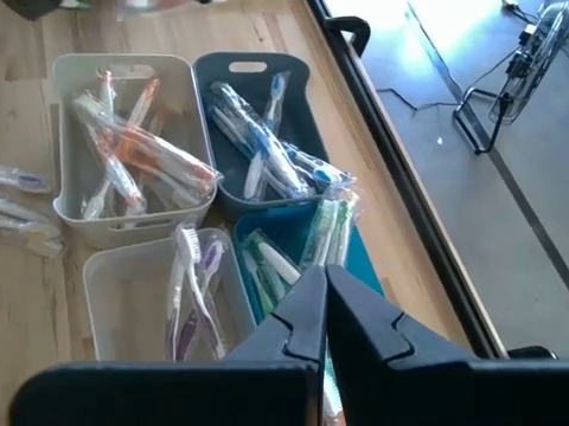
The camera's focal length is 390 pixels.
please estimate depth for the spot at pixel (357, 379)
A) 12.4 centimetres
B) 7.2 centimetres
B) 7.2 centimetres

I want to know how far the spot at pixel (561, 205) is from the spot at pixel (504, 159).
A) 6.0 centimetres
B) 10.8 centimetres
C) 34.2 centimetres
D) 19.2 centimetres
C) 34.2 centimetres

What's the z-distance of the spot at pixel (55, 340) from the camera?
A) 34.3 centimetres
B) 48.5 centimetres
A) 34.3 centimetres

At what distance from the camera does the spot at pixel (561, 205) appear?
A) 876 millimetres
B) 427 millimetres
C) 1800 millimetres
C) 1800 millimetres

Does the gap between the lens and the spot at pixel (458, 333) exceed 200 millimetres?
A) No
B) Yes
B) Yes

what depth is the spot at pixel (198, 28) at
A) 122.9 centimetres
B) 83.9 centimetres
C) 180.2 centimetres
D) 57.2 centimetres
D) 57.2 centimetres

